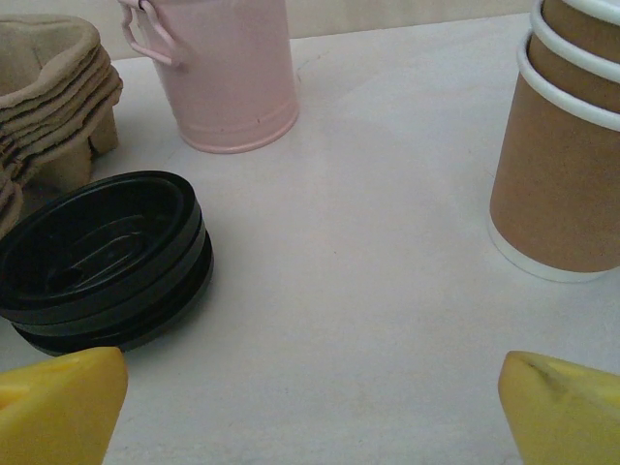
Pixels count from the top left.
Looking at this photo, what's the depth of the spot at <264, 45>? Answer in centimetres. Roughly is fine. I'd say 22 cm.
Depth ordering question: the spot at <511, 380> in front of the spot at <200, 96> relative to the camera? Yes.
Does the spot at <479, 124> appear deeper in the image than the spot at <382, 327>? Yes.
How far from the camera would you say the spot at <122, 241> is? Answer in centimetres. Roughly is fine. It's about 18 cm away.
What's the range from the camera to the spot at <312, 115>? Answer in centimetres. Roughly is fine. Close to 28 cm.
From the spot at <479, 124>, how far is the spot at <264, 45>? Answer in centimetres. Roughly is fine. 15 cm
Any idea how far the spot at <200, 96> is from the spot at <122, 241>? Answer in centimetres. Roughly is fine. ~10 cm
